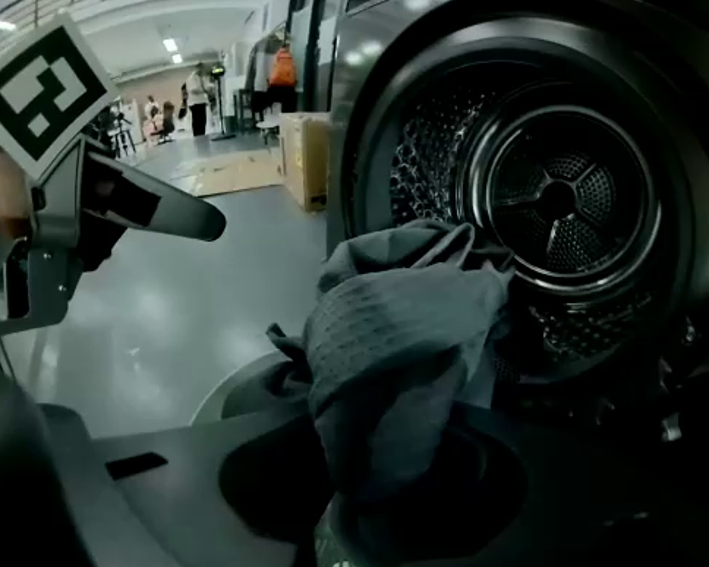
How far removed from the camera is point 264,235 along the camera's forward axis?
101.7 cm

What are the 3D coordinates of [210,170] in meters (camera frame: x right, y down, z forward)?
(-1.286, -0.984, 1.670)

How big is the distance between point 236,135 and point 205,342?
3.772m

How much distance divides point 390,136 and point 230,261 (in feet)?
2.722

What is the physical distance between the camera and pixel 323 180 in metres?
1.116

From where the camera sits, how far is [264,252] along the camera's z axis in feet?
3.030

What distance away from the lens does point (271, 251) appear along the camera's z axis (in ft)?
3.071

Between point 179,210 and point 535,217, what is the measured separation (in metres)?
0.706

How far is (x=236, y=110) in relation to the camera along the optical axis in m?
3.010

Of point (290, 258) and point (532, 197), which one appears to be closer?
point (532, 197)

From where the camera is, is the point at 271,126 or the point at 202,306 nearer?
the point at 202,306

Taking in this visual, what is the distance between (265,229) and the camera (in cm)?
105.5

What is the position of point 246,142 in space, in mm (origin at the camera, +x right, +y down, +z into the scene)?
(-1443, -1831, 2507)

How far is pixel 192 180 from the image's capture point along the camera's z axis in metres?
1.513

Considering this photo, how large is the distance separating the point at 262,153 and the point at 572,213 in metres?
2.564

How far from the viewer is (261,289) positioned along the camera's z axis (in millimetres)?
777

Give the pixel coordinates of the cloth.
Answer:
(396, 342)

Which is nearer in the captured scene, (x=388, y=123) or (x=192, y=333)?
(x=388, y=123)

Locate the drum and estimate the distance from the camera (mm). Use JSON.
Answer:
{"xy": [554, 195], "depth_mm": 407}
